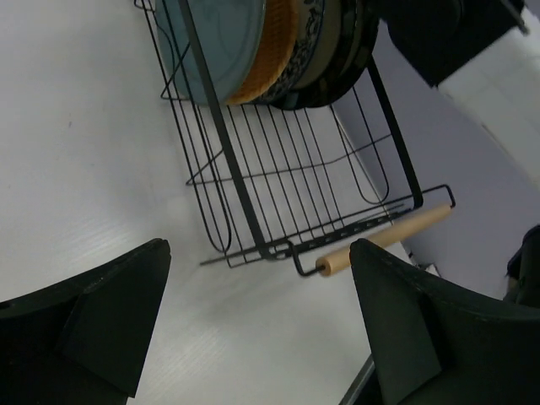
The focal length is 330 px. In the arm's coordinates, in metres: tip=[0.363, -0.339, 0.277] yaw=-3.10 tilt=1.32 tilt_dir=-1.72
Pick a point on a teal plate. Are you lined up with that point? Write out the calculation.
Teal plate: at (228, 24)
Spot straight below the gripper: (121, 296)
Offset right in the picture ≈ 0.033 m
Offset up in the picture ≈ 0.274 m
Picture right, in the arm's axes = (cos(yaw), sin(yaw)) = (cos(-3.10), sin(-3.10)) = (-0.999, -0.042)
Picture up, in the arm's axes = (-sin(yaw), cos(yaw)) = (0.042, -0.999)
Move = offset right × picture right + offset up × picture up = 0.033 × (-0.999, -0.042) + 0.274 × (0.042, -0.999) = (-0.021, -0.275) m
Goal = tip + move = (0.363, -0.339) + (-0.021, -0.275) = (0.342, -0.614) m
Distance to move = √((-0.021)² + (-0.275)²) = 0.276 m
Lined up (within 0.02 m)? 0.276 ≥ 0.02, so no
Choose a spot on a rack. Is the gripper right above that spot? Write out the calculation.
Rack: at (278, 179)
Spot straight below the gripper: (121, 296)
Offset right in the picture ≈ 0.206 m
Offset up in the picture ≈ 0.194 m
Picture right, in the arm's axes = (cos(yaw), sin(yaw)) = (cos(-3.10), sin(-3.10)) = (-0.999, -0.042)
Picture up, in the arm's axes = (-sin(yaw), cos(yaw)) = (0.042, -0.999)
Move = offset right × picture right + offset up × picture up = 0.206 × (-0.999, -0.042) + 0.194 × (0.042, -0.999) = (-0.198, -0.202) m
Goal = tip + move = (0.363, -0.339) + (-0.198, -0.202) = (0.165, -0.541) m
Distance to move = √((-0.198)² + (-0.202)²) = 0.283 m
Lined up (within 0.02 m)? 0.283 ≥ 0.02, so no
